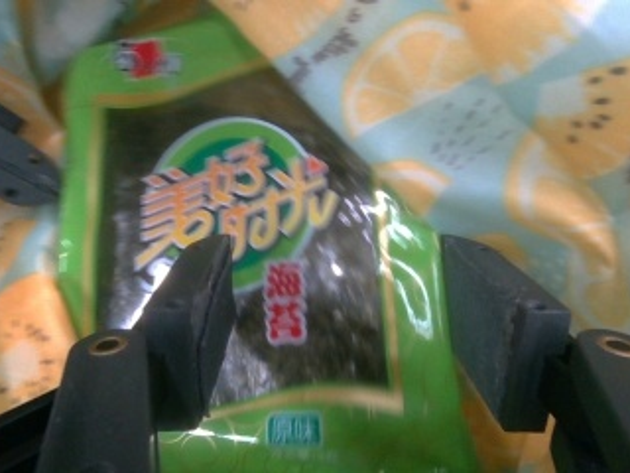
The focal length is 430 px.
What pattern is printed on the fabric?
The fabric has orange and yellow fruit shapes, including citrus slices, on a pale blue-green background.

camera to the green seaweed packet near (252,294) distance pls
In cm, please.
10.4

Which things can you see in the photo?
I can see a green seaweed packet, a fruit-patterned cloth and the black fingers of a gripper.

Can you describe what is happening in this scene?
A shiny green snack packet with Chinese writing lies on a patterned cloth. Black gripper fingers reach in from the lower left and lower right, on either side of the packet. The picture is a little blurry, and light reflects off the packaging.

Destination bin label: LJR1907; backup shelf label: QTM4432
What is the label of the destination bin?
The destination bin label is LJR1907.

